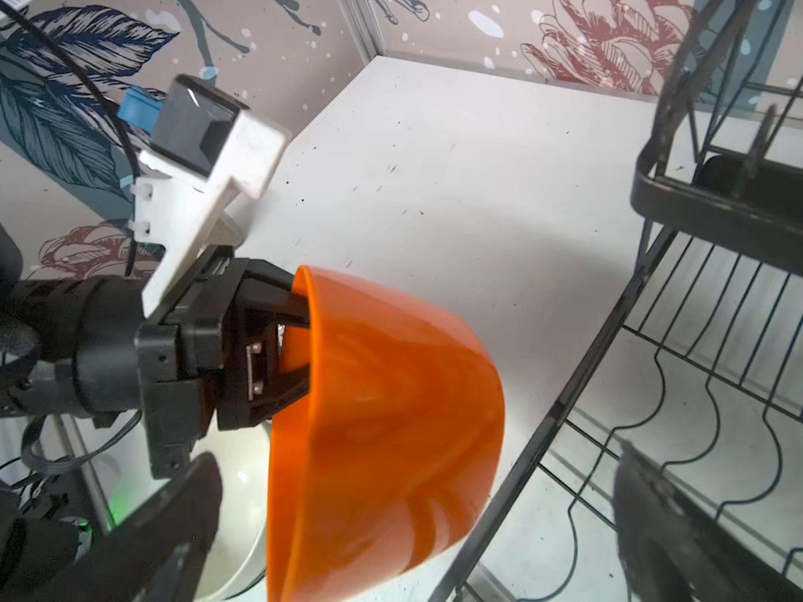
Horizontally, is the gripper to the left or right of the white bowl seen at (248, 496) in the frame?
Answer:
right
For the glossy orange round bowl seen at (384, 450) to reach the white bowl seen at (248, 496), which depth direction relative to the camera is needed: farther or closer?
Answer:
farther
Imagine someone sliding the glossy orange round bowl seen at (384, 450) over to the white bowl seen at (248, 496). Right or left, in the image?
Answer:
left
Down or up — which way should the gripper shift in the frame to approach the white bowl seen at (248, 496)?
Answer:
down
